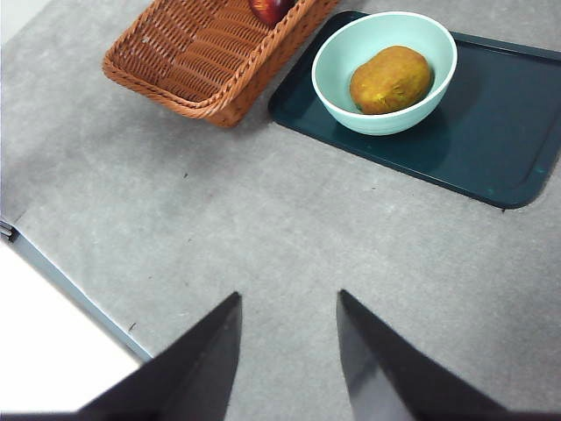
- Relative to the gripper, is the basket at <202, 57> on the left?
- Yes.
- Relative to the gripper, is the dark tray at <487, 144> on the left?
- No.
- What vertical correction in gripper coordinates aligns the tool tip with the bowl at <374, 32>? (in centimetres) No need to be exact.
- Up by 9 centimetres.
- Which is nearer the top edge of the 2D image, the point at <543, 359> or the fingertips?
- The fingertips.
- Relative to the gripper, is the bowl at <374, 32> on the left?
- No.
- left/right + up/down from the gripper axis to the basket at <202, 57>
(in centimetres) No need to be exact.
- Left by 11 centimetres, then up by 7 centimetres.
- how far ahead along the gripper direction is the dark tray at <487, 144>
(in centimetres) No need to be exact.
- 23 centimetres.
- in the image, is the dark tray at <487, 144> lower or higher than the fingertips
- Higher.
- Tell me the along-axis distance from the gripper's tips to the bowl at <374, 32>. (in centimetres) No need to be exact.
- 31 centimetres.
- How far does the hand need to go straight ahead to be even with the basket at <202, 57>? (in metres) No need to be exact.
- 0.42 metres.
